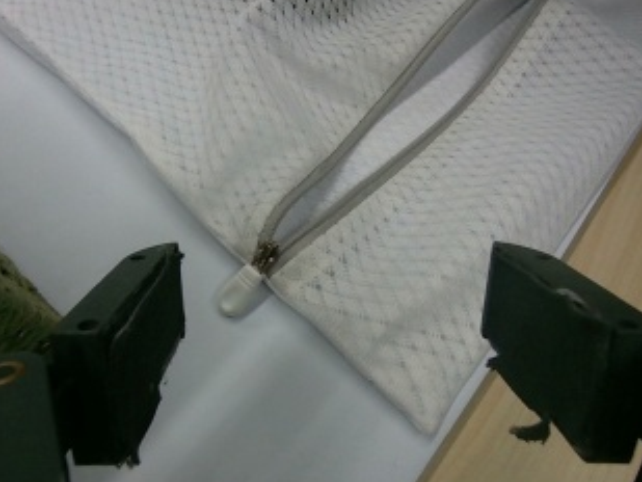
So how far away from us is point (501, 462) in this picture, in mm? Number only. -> 160
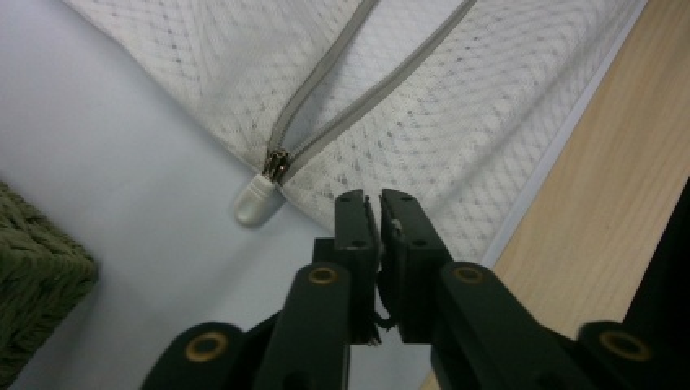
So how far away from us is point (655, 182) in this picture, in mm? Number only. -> 158
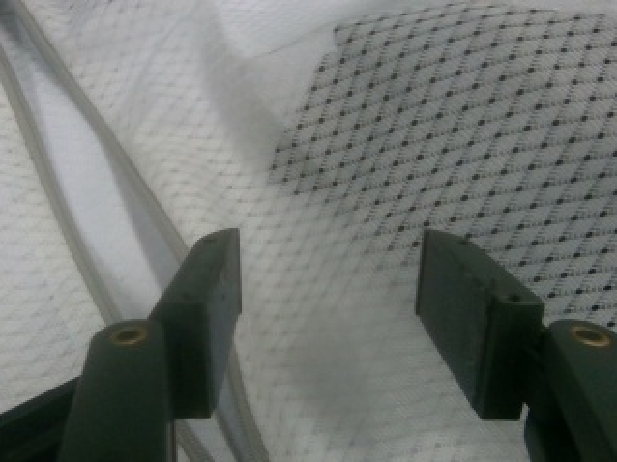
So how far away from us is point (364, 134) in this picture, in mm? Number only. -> 150
